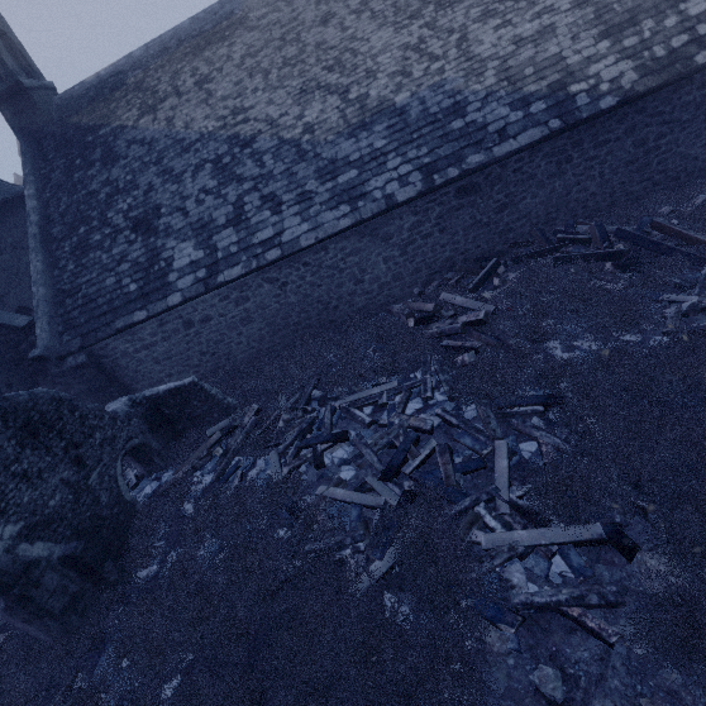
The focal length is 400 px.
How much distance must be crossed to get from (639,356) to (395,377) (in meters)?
4.47

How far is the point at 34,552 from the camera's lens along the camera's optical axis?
6.25m

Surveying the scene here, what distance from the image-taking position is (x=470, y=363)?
800 centimetres

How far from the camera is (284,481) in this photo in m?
7.82

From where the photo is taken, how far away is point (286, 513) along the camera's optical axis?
733 centimetres

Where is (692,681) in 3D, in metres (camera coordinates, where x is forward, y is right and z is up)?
(3.96, 3.21, -3.12)

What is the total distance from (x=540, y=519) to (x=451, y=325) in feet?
15.3

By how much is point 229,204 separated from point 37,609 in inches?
386

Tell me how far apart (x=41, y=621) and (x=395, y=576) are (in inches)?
229

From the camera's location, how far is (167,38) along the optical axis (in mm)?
13054

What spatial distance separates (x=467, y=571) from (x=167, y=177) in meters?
12.5

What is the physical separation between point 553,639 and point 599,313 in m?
5.86

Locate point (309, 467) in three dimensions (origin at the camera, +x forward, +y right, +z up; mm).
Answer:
(8122, -903, -2329)

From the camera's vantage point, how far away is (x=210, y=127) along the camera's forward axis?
1187 cm

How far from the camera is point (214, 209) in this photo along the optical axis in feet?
37.0

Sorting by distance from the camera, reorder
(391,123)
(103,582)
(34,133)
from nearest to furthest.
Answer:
(103,582) < (391,123) < (34,133)

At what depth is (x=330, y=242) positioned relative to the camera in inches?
422

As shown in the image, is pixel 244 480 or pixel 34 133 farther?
pixel 34 133

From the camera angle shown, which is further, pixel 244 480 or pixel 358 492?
pixel 244 480

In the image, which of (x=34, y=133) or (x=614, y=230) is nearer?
(x=614, y=230)

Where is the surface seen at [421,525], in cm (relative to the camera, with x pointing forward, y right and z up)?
(593, 99, -253)

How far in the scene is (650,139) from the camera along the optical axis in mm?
10250

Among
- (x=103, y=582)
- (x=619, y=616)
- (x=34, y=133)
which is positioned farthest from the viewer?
(x=34, y=133)
